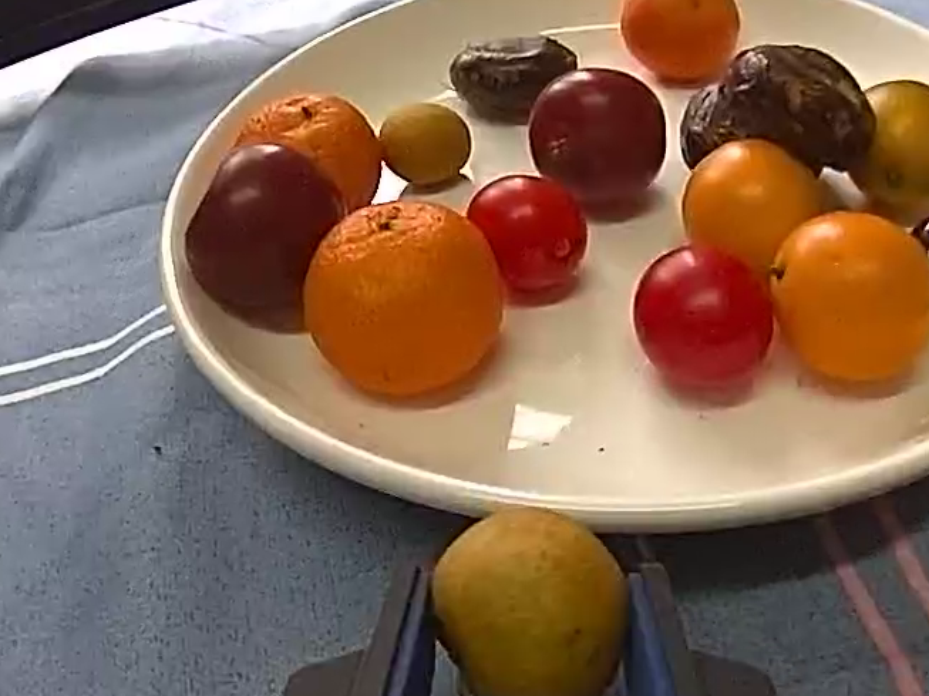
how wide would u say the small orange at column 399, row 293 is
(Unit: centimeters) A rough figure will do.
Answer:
About 4 cm
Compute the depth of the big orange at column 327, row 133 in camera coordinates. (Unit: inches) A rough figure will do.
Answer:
About 9 in
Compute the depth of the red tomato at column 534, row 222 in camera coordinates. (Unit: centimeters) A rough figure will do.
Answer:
About 21 cm
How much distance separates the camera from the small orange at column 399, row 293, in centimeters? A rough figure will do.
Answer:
About 18 cm
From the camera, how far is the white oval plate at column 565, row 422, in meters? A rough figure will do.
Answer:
About 0.20 m
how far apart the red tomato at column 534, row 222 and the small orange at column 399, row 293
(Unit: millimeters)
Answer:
About 44 mm
